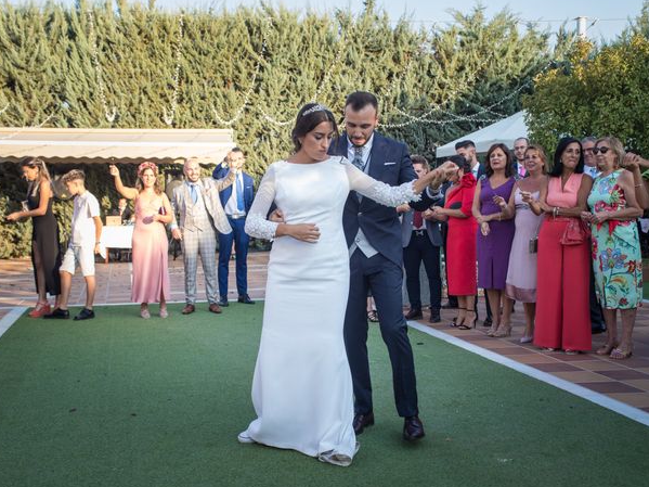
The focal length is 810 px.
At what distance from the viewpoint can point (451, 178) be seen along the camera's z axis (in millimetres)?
4392

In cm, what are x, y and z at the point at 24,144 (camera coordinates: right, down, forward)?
(-648, -213, 1751)

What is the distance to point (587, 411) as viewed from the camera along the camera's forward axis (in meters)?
5.41

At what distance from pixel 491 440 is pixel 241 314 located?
6191 millimetres

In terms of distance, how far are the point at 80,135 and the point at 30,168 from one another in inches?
330

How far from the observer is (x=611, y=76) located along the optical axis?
1473 centimetres

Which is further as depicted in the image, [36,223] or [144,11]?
[144,11]

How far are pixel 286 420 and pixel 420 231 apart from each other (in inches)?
228

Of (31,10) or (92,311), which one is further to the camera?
(31,10)

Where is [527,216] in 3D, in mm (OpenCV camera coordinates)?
(2055, -275, 8180)

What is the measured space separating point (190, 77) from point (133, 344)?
12.7 meters

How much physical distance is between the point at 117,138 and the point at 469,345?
40.7 feet

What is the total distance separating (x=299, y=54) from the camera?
21.0 m

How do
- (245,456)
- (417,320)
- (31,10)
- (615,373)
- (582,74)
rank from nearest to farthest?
(245,456) < (615,373) < (417,320) < (582,74) < (31,10)

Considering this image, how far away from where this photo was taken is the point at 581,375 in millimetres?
6598

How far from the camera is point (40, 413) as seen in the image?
5.52 m

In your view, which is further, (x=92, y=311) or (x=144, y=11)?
(x=144, y=11)

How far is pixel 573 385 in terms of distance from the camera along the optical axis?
6212mm

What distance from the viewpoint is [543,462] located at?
14.3 ft

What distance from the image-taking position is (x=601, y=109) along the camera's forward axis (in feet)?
48.3

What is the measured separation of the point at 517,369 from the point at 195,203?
220 inches

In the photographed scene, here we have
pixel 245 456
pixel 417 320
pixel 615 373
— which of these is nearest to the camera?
pixel 245 456

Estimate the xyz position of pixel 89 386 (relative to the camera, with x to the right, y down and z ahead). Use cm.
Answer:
(-185, 112, 635)
